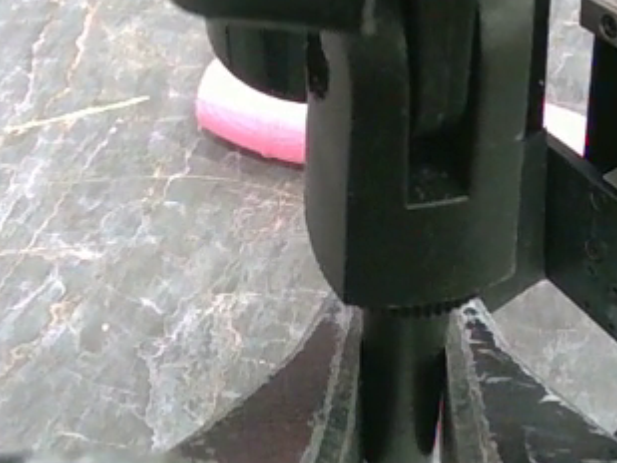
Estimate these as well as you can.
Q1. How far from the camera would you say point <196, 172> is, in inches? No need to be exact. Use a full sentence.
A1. Relative to the camera, point <196, 172> sits at a depth of 17 inches.

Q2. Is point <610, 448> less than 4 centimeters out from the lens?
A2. no

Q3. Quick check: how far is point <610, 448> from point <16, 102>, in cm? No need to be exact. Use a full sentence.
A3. The segment joining point <610, 448> and point <16, 102> has a length of 42 centimeters.

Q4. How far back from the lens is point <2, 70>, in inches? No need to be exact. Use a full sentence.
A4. From where the picture was taken, point <2, 70> is about 18 inches away.

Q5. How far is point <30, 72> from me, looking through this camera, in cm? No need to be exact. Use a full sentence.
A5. The distance between the lens and point <30, 72> is 47 centimeters.

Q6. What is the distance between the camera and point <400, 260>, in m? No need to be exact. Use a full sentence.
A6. Point <400, 260> lies at roughly 0.09 meters from the camera.

